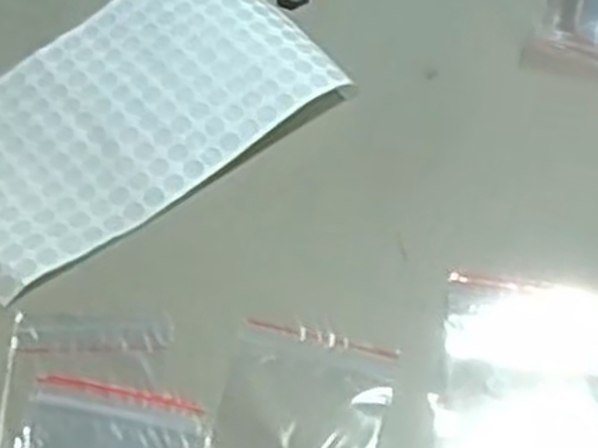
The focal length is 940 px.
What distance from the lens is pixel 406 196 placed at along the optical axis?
0.47 meters

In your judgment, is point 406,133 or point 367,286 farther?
point 406,133

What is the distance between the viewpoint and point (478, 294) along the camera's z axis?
42.9 cm

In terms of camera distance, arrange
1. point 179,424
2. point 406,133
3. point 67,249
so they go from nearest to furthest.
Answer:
point 179,424 → point 67,249 → point 406,133

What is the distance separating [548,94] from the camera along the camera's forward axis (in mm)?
505

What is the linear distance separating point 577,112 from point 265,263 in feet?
0.63

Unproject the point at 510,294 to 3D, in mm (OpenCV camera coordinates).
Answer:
(95, 32, 429)

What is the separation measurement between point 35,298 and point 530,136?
0.26 meters

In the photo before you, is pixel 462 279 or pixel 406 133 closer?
pixel 462 279

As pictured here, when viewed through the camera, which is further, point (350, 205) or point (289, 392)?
point (350, 205)

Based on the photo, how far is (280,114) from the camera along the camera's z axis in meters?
0.47

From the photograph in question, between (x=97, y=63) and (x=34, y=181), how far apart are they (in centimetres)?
7.3

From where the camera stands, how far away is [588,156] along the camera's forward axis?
0.48 meters

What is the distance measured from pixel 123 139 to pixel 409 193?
0.14m

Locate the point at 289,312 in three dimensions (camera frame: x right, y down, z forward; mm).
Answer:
(-4, 39, 417)

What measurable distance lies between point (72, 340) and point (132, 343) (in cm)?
2.6

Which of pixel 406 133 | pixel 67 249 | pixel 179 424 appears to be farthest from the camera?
pixel 406 133

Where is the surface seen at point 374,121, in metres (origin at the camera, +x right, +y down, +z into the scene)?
(0.039, -0.054, 0.492)

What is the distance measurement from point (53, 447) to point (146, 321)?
0.07 m

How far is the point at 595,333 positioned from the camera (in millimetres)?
416

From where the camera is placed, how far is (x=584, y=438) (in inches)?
15.34

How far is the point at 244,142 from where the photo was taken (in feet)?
1.52

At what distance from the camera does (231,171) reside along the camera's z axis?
457 millimetres
